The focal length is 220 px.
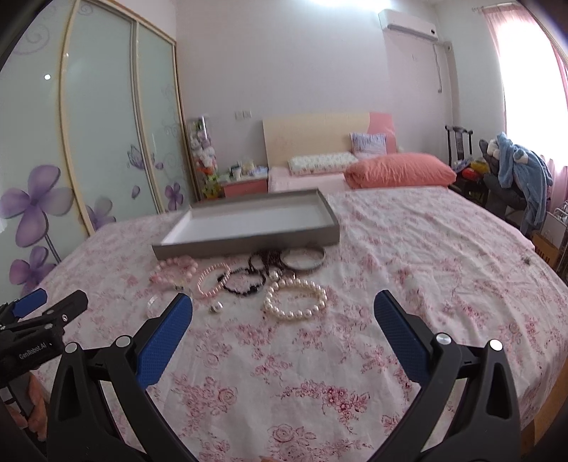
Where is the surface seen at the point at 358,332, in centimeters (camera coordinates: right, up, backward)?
(7.4, -10.1, -19.2)

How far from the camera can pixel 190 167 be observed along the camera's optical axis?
2233 mm

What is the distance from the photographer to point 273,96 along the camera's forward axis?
2012mm

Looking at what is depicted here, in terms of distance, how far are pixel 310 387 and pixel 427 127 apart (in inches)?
121.13

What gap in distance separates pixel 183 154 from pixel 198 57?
117.2 centimetres

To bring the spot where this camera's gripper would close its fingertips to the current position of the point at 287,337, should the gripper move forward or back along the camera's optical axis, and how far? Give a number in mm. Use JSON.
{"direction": "forward", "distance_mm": 70}

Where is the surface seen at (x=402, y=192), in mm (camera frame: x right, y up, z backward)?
(326, 104, -531)

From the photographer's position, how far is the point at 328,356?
0.173 m

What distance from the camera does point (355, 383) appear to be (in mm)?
142

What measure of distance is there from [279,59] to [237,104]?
0.689m

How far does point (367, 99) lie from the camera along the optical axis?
2.027m

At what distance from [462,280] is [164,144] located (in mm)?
2170

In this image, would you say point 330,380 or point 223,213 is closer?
point 330,380

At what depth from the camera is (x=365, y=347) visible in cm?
17.3

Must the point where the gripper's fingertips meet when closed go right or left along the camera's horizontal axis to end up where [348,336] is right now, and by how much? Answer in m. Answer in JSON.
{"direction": "right", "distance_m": 0.062}

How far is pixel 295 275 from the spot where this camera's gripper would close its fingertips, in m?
0.160

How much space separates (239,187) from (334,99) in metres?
1.412

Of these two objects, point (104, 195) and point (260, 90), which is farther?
point (260, 90)

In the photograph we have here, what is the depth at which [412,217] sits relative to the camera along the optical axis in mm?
389

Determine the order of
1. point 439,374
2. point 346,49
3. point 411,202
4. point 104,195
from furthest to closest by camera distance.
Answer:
point 346,49 > point 104,195 > point 411,202 > point 439,374

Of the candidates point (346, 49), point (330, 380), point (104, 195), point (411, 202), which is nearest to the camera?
point (330, 380)

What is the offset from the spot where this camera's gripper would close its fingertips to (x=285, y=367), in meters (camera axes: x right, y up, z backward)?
(0.001, -0.085, -0.039)

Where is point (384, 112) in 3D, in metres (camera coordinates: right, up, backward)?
(1.172, 1.375, -2.090)

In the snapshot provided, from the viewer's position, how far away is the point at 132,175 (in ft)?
4.161

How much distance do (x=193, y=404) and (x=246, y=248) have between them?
241 millimetres

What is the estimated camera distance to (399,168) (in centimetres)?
115.7
